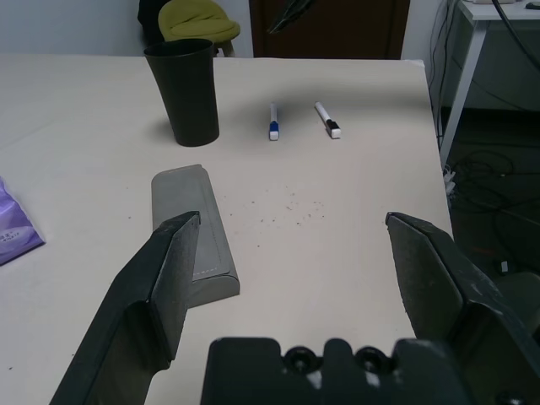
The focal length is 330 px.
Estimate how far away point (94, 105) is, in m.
0.579
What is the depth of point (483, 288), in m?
0.078
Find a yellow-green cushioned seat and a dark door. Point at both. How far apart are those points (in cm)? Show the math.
Yellow-green cushioned seat: at (198, 18), depth ≈ 169.6 cm
Dark door: at (337, 27), depth ≈ 194.4 cm
Difference across the image ≈ 77.1 cm
Depth difference = 194.4 - 169.6 = 24.8 cm
Distance = √(difference across the image² + depth difference²) = √(77.1² + 24.8²) = 81.0 cm
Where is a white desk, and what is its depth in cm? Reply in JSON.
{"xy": [484, 13], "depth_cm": 115.8}
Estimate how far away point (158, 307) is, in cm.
8.2
